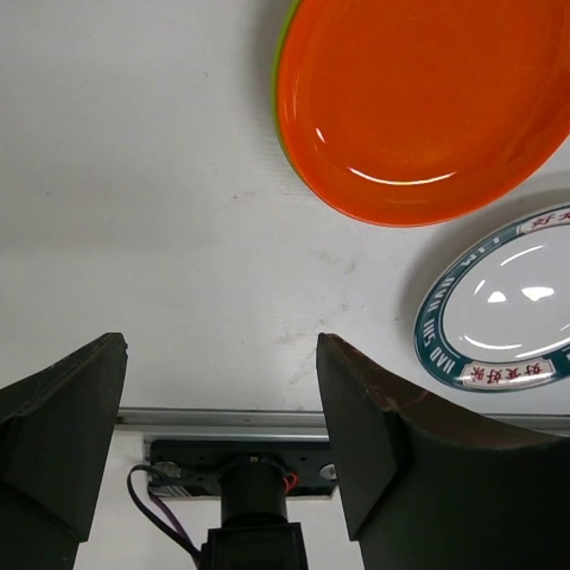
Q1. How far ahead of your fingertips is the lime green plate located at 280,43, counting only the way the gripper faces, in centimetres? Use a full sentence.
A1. Depth-wise, along the approach, the lime green plate located at 280,43 lies in front of the fingers by 12.9 cm.

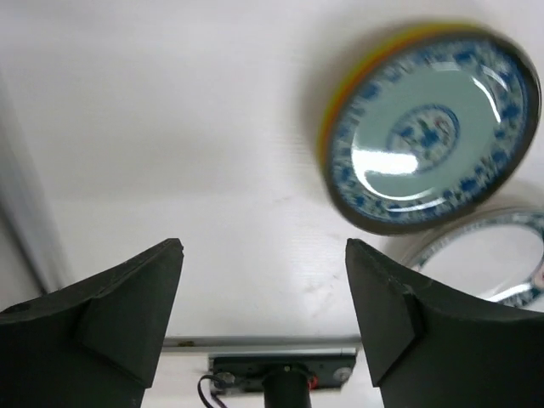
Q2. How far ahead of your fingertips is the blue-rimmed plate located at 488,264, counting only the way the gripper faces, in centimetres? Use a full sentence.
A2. Depth-wise, along the approach, the blue-rimmed plate located at 488,264 lies in front of the fingers by 9.6 cm.

